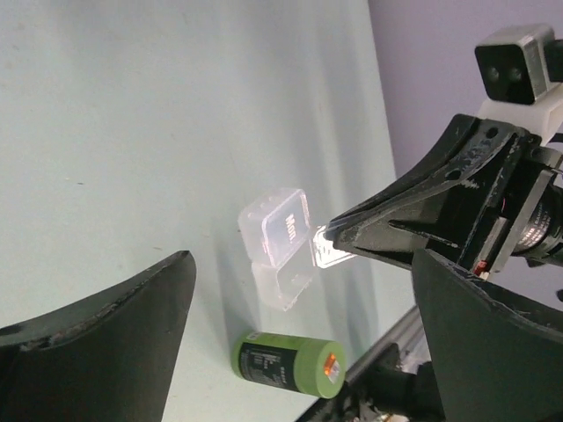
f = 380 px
Measured from the camera, is point (146, 159) farther than point (381, 84)? Answer: nope
Compare the depth of point (391, 97) and point (478, 178); which is closer to the camera? Answer: point (478, 178)
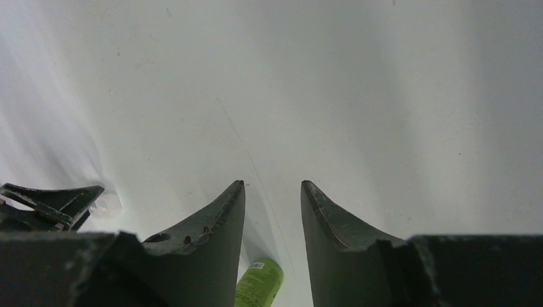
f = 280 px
Measured from the camera, is point (337, 253) farther than point (292, 201)? Answer: nope
Compare the depth of point (437, 213) and point (179, 64); which is closer to the camera? Answer: point (437, 213)
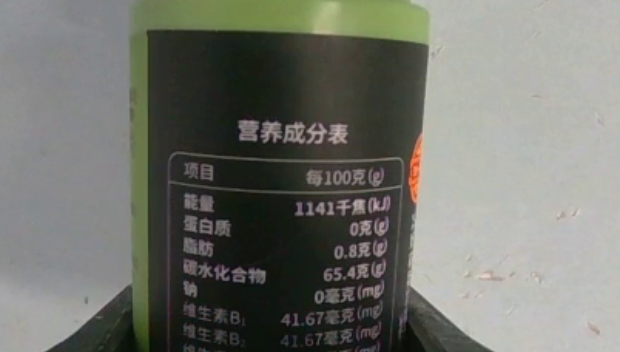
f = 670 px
Measured from the camera, is point (5, 186) farther than point (406, 71)? Answer: yep
Compare the depth of point (369, 249) and point (91, 182); which is closer to the camera? Answer: point (369, 249)
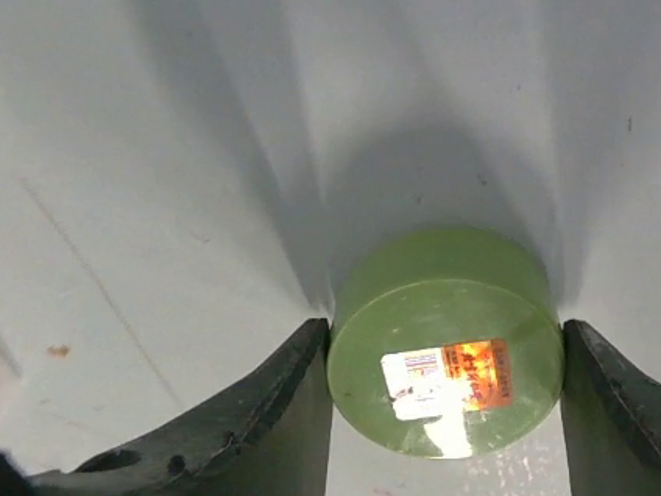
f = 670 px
Measured from the camera, is point (97, 434) farther than point (395, 61)? Answer: yep
Compare the depth of point (427, 78) and point (203, 386); which is closer to the camera? Answer: point (427, 78)
